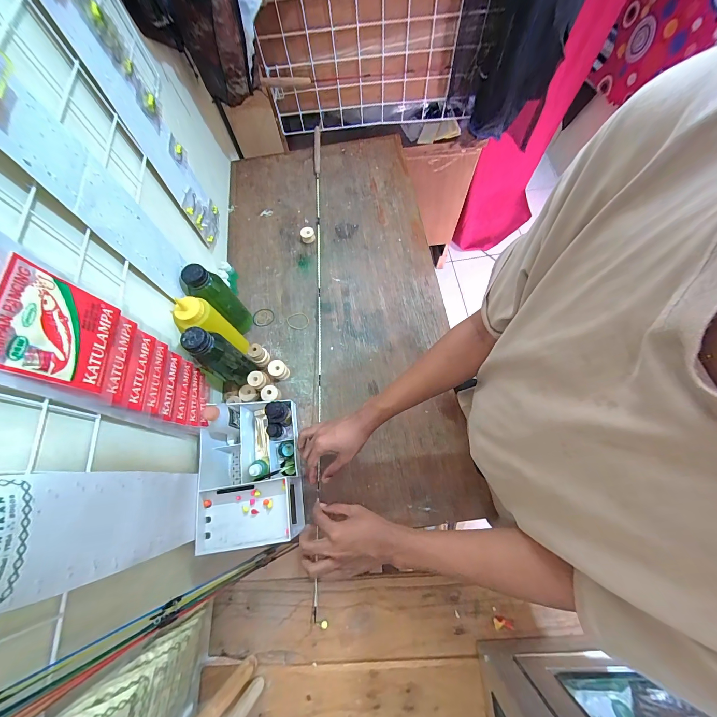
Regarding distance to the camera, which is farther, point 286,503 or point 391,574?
point 286,503

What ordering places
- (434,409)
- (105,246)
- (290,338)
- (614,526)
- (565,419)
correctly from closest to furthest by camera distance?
(614,526) < (565,419) < (105,246) < (434,409) < (290,338)

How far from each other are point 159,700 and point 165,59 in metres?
0.953

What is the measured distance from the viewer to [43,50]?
33.3cm

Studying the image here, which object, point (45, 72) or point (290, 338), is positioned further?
point (290, 338)

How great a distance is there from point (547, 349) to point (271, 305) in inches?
23.12

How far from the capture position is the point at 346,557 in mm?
406

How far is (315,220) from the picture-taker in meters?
0.776

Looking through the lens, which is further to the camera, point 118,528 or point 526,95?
point 526,95

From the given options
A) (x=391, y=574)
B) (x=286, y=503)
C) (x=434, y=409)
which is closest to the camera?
(x=391, y=574)

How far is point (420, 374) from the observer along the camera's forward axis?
452 millimetres

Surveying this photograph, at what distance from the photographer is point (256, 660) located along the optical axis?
0.408 metres

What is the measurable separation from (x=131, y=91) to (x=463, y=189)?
3.402 feet

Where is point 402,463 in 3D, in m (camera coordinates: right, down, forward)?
(0.082, 0.197, 0.568)

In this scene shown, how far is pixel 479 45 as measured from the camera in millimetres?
757

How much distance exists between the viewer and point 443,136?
0.969 meters

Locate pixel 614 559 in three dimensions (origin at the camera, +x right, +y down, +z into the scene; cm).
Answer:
(18.1, 14.2, 21.5)

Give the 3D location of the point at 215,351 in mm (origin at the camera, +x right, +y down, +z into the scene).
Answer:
(-242, -12, 512)

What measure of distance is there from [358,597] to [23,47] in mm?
748

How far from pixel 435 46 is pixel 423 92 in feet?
0.348

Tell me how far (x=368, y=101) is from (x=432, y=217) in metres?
0.482

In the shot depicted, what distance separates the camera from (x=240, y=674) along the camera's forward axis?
374 millimetres

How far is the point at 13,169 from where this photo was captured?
0.277 meters
